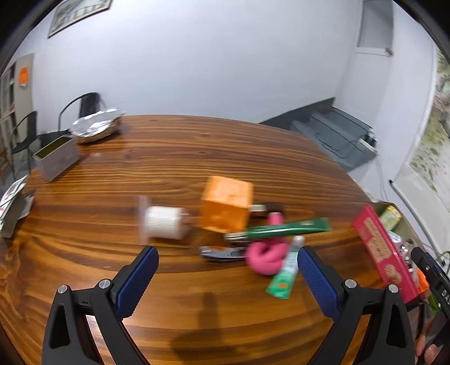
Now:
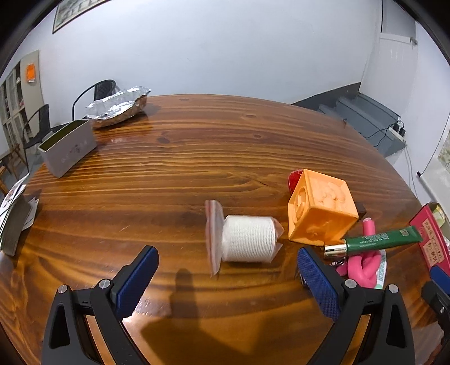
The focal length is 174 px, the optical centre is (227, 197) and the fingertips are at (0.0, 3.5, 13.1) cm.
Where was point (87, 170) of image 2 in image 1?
[70, 177]
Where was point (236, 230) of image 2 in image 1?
[153, 215]
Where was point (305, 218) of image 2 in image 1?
[206, 210]
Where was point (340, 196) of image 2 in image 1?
[238, 193]
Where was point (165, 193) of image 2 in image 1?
[122, 194]
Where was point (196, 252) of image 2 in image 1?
[135, 231]
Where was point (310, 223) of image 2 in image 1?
[211, 214]
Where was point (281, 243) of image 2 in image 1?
[190, 228]
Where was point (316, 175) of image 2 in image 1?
[223, 179]
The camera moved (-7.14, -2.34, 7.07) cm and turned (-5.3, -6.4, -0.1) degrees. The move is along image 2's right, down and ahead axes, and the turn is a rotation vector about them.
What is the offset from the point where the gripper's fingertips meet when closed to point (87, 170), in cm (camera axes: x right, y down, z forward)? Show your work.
Same point in image 1: (70, 177)
Lens distortion: too large to triangulate
Estimated depth ≈ 20.9 cm
Right of the camera ≈ -22.7 cm
Down from the camera ≈ -4.4 cm
From the fingertips = (right, down, depth) - fingertips = (-22.7, -4.4, 20.9) - (0.0, 3.5, 13.1) = (-22.7, -7.9, 7.8) cm
Between the fingers? no
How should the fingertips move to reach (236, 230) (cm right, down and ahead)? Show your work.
Same point in image 1: (153, 215)
Lens distortion: too large to triangulate
Estimated depth ≈ 12.4 cm
Right of the camera = (x - centre x) × depth / focal length = (236 - 227) × 12.4 / 174 = 0.6 cm
Down from the camera = (y - centre y) × depth / focal length = (230 - 197) × 12.4 / 174 = 2.4 cm
From the fingertips = (right, down, depth) - fingertips = (0.6, 2.4, 12.4) - (0.0, 3.5, 13.1) = (0.6, -1.1, -0.7) cm
Between the fingers? maybe
